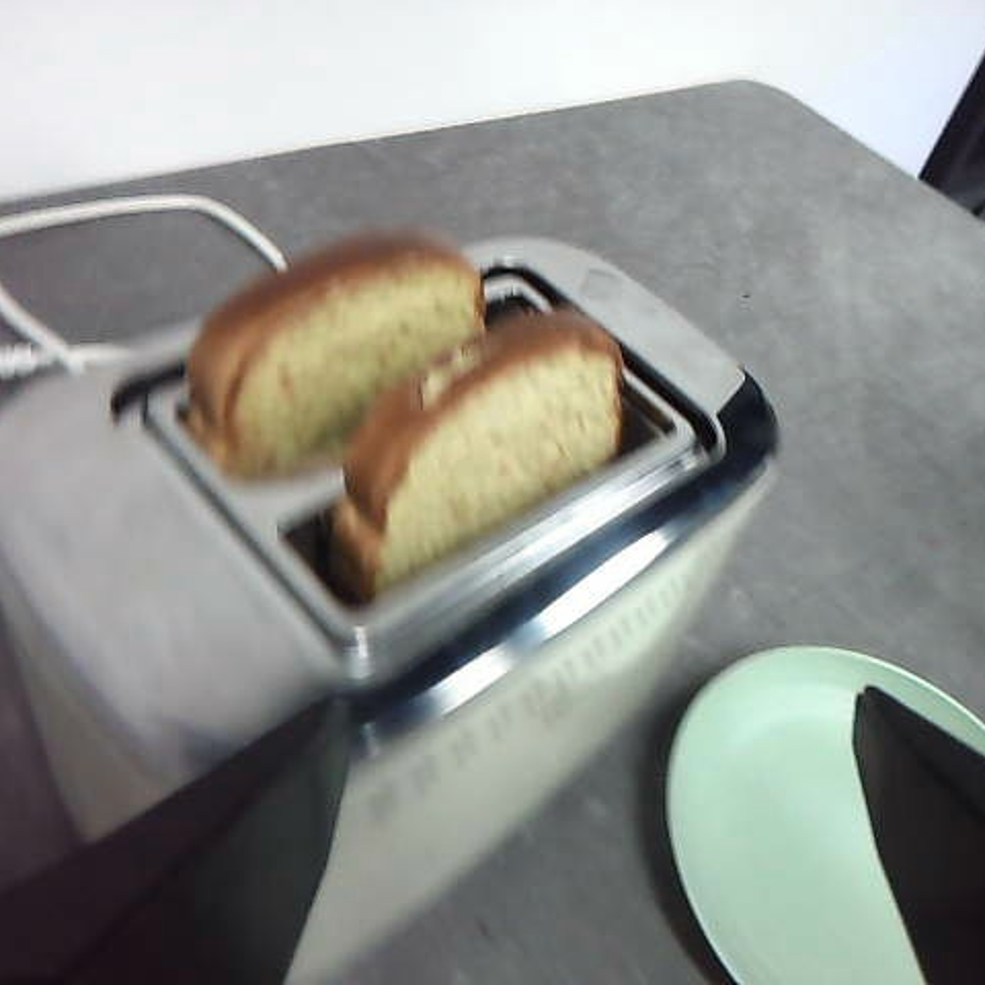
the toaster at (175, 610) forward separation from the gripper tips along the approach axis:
4 inches
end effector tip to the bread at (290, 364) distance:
8 inches
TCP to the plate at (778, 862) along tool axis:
9 inches
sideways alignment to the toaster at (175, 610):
Left by 4 inches
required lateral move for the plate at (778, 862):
Right
